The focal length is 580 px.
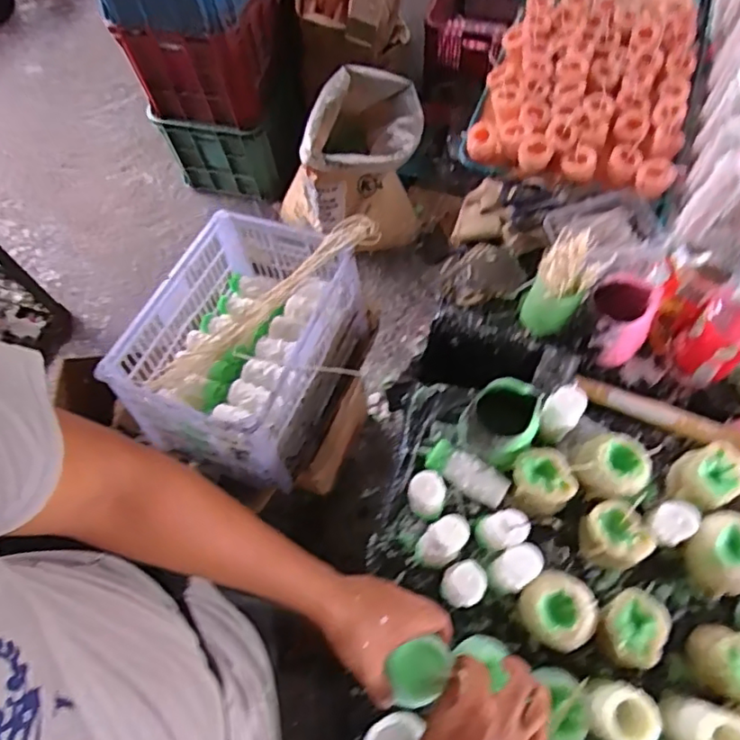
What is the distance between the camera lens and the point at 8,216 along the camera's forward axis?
1775 mm

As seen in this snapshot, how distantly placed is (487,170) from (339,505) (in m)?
0.872

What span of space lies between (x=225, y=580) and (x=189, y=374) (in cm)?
56.8

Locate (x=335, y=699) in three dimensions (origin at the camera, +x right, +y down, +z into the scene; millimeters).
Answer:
(-78, 743, 1304)

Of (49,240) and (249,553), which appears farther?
(49,240)

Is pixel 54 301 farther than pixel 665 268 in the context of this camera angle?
Yes

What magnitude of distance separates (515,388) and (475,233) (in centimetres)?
31.2

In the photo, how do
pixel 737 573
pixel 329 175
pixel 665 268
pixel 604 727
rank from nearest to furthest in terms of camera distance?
pixel 604 727 → pixel 737 573 → pixel 665 268 → pixel 329 175

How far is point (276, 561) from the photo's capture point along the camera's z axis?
1.712 ft

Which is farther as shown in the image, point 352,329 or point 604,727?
point 352,329

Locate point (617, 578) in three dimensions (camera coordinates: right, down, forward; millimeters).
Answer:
(299, 252, 701)

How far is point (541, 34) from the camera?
0.999 metres

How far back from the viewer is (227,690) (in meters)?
0.478

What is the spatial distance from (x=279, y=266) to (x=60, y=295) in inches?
35.71

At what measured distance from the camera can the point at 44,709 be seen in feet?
0.914

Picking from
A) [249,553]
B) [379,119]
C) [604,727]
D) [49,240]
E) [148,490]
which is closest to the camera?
[148,490]

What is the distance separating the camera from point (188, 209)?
5.864ft

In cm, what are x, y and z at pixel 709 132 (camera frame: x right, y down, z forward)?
(48.9, -34.1, 83.3)

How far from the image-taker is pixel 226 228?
3.503 ft

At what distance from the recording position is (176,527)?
474 mm

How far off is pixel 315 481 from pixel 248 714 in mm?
774

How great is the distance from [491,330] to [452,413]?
14.2cm

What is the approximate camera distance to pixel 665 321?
0.792 metres
